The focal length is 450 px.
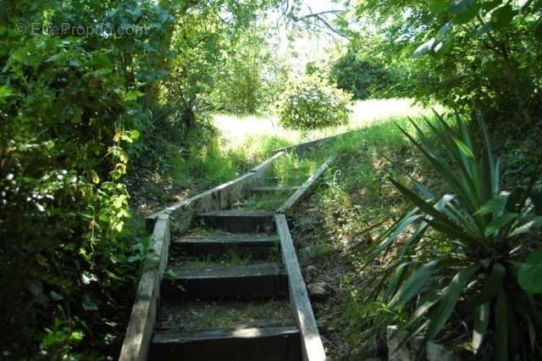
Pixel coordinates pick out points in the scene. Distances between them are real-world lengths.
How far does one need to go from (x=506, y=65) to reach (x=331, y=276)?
2174mm

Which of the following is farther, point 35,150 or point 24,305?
point 35,150

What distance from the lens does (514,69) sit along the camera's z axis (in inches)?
139

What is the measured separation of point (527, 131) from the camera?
3.72 m

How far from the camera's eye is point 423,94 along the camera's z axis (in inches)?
156

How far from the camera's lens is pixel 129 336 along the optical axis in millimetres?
2344

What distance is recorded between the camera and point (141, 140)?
18.2 ft

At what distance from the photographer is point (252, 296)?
11.3 feet

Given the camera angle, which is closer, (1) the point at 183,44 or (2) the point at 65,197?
(2) the point at 65,197

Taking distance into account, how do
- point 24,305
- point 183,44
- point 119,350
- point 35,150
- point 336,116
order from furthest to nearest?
1. point 336,116
2. point 183,44
3. point 119,350
4. point 35,150
5. point 24,305

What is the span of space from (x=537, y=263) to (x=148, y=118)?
5165mm

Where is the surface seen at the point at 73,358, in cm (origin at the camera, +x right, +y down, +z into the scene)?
(-63, 57, 143)

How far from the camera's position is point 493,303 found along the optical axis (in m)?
1.99

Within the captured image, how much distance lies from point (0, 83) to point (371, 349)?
254 centimetres

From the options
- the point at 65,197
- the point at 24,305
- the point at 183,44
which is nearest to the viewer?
the point at 24,305

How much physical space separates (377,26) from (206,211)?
324 cm

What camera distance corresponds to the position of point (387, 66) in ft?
16.8

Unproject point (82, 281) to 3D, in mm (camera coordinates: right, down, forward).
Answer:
(-948, 509, 2240)

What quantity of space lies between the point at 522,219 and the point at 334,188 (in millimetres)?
2606

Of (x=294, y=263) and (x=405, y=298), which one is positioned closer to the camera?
(x=405, y=298)

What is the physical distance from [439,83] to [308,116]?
23.7 ft

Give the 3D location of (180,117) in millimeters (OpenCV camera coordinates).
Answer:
(-1450, -1015, 7164)

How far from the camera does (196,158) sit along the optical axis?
640cm
